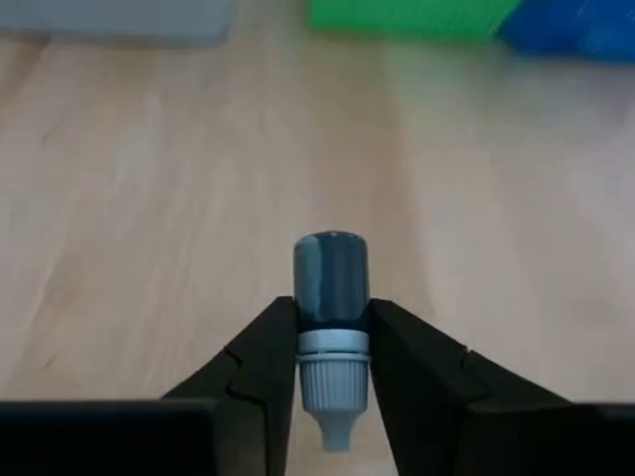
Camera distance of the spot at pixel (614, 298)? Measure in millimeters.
193

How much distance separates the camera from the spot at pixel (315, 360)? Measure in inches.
3.7

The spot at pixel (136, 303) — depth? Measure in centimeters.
14.5

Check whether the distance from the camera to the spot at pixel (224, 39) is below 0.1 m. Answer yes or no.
no

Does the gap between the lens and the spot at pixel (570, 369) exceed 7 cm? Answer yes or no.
yes

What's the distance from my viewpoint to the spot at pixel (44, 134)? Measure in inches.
7.0

